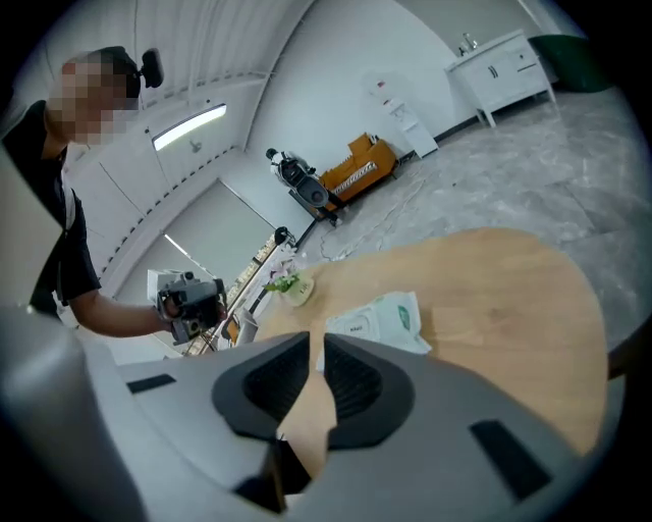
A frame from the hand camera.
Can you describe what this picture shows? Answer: A wooden table with a white and green pack and a small potted plant stands in a white-walled room, with a person in dark clothing holding a device on the left.
In this image, which is closer: the wet wipes pack at column 383, row 319 or the point at column 319, row 169? Reply in plain English. Answer: The wet wipes pack at column 383, row 319, it seems.
Checking: how far is the point at column 428, row 314 from my camera right now in m? Reply in plain English. Answer: Around 0.20m.
The wet wipes pack at column 383, row 319 to the point at column 219, row 231, how far in m? Reply in plain English. Answer: Just about 3.57m.
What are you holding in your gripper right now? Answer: My gripper isn't holding anything.
how far away is the point at column 312, row 147 from the camera in this shot
(Unit: m) Reply in plain English. Answer: That's 2.59m.
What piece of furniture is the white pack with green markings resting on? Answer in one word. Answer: Table
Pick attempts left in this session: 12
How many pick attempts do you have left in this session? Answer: I have 12 pick attempts left.
